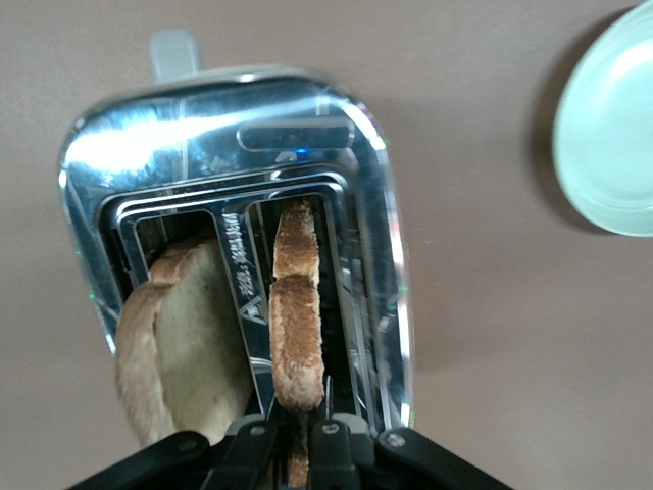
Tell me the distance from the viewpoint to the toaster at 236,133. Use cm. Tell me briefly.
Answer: That's 16.4 cm.
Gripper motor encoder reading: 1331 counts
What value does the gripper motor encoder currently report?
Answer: The gripper motor encoder reports 1331 counts.
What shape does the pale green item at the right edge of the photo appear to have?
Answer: The pale green item appears to be round, although part of it lies outside the frame.
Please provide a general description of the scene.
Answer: A shiny metal toaster stands on a plain brownish surface, with two slices of bread at its slots. The black fingers of a gripper extend in from the bottom of the view, close to the bread. Part of a pale green dish is visible at the upper right.
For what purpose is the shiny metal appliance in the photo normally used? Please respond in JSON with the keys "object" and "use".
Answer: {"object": "toaster", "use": "toasting slices of bread"}
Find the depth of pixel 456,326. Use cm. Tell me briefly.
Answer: Depth: 40.9 cm.
